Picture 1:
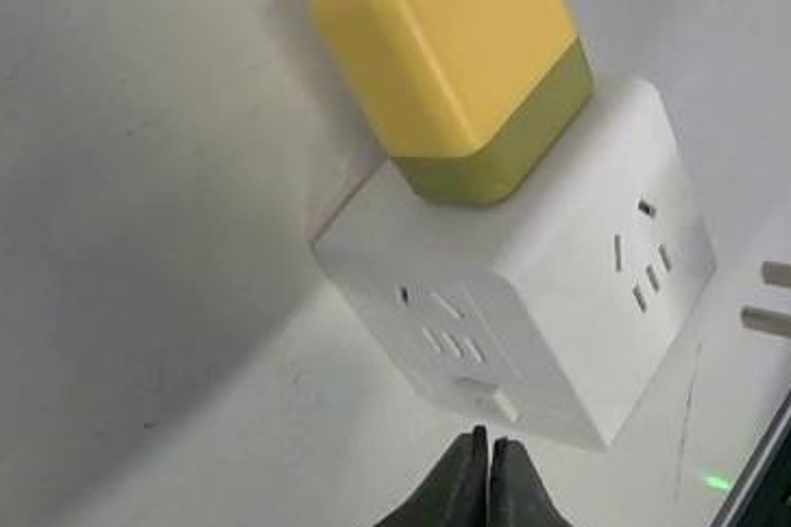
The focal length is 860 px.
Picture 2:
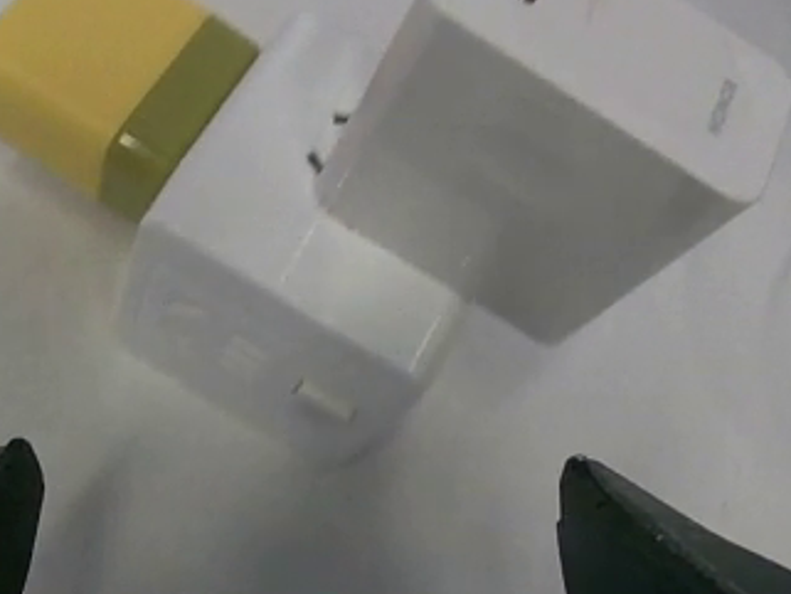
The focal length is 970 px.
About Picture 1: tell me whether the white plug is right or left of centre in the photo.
Right
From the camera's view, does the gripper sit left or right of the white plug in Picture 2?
Left
